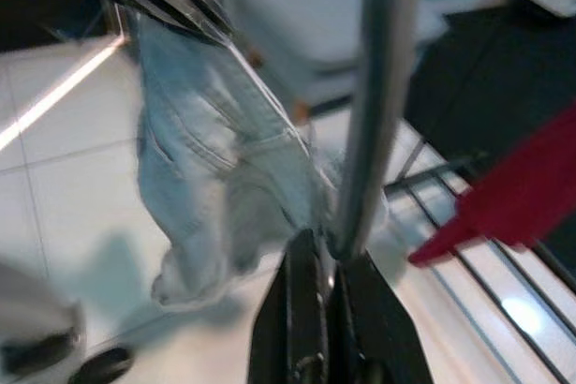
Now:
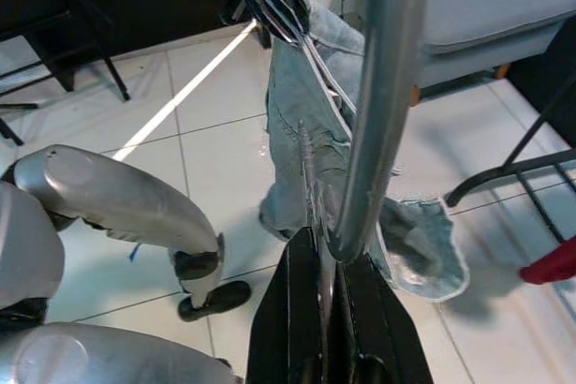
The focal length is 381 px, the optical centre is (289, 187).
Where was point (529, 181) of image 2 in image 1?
[418, 193]
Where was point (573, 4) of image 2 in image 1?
[435, 30]
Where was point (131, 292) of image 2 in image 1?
out of view
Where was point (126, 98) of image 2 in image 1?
out of view
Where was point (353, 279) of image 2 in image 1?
on the gripper
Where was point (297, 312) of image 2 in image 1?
on the gripper
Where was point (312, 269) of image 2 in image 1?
on the gripper
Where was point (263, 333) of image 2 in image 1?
on the gripper
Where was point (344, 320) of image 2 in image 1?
on the gripper
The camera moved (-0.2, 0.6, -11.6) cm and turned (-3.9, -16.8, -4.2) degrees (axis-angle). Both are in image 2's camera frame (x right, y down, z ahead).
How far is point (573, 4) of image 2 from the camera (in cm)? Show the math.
Same point in image 1: (435, 30)
Lens distortion: small
With the camera's turn undone = (435, 30) rotated by (3.9, 16.8, 4.2) degrees = (609, -17)
Disparity in x = 609 - 573 = 36 px
Pixels from centre = 609 - 289 = 320 px
Depth = (focal length * move right - pixels from centre * move ahead) / disparity = (381 * (-0.2) - 320 * (-11.6)) / 36 = (-76.2 - (-3712)) / 36 = 3635.8 / 36 = 101.0 cm
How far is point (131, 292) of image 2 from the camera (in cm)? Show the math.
Same point in image 1: out of view, so can't triangulate
Depth ≈ 97.2 cm
